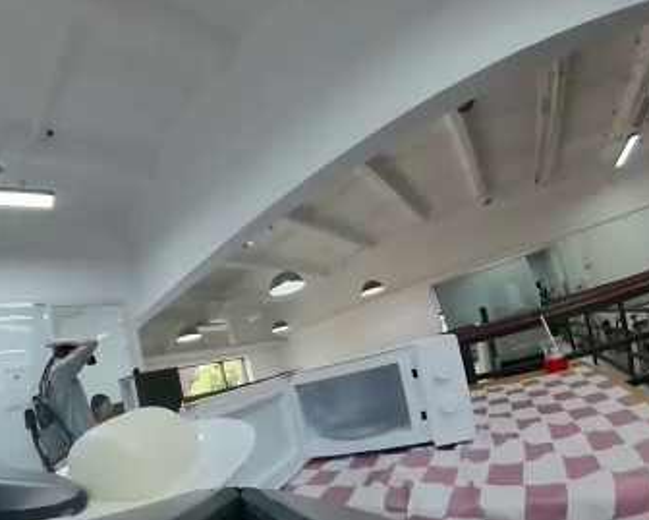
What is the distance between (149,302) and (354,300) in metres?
4.342

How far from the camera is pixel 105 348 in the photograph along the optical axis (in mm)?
2708

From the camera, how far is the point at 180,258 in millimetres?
2763

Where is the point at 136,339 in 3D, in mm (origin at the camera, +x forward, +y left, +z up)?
(3039, 2330, -912)

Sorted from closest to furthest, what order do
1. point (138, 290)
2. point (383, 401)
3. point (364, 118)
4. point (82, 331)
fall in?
point (383, 401)
point (364, 118)
point (82, 331)
point (138, 290)

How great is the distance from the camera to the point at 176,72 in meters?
2.419

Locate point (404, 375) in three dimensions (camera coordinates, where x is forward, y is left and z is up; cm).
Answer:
(69.3, -20.7, -27.3)

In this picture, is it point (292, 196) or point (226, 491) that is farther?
point (292, 196)

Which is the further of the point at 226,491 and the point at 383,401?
the point at 383,401

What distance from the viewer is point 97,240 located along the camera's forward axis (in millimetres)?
3119

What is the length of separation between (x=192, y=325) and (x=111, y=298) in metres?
2.378

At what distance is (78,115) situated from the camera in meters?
2.162

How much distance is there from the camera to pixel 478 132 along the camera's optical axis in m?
4.233

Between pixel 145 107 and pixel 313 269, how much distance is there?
171.07 inches

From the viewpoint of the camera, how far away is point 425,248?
20.121 ft

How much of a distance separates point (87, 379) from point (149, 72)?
10.856ft

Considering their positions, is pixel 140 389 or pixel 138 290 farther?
pixel 138 290

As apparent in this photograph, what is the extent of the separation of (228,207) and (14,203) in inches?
73.52

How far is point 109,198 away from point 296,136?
2.623 meters

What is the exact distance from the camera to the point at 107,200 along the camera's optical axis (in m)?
3.119

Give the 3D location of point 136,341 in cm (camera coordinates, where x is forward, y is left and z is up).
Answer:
(303.1, 232.8, -93.6)

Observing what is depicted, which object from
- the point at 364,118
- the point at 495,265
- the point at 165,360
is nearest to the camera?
the point at 364,118

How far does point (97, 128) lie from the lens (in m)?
2.404
